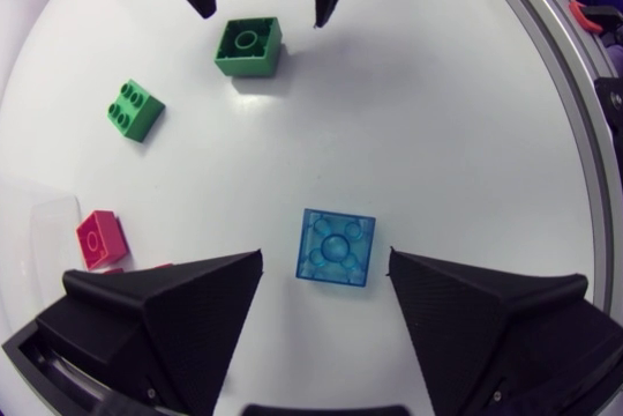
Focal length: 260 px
gripper aperture needed for the light blue cube? Reply in plain English.
The breadth of the light blue cube is about 31 mm.

Distance from the green brick at (x=134, y=111) to the light blue cube at (x=337, y=237)? Reply in plain English.
The light blue cube at (x=337, y=237) and the green brick at (x=134, y=111) sit about 146 mm from each other.

